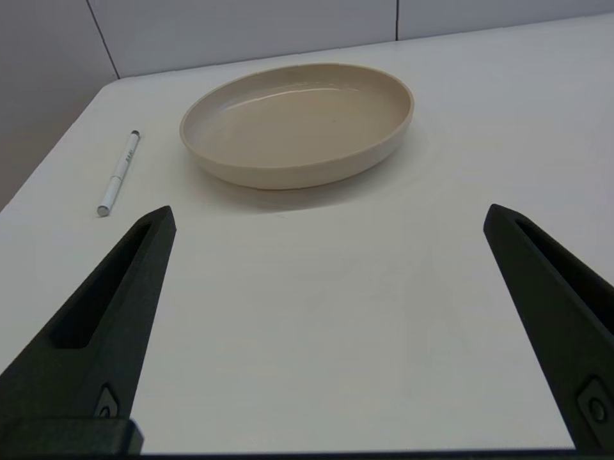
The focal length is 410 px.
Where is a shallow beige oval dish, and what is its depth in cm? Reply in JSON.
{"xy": [299, 125], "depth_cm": 40.9}
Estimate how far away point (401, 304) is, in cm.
24.0
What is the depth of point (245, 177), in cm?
31.5
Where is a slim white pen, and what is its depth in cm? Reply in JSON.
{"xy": [117, 177], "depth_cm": 37.5}
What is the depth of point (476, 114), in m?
0.399
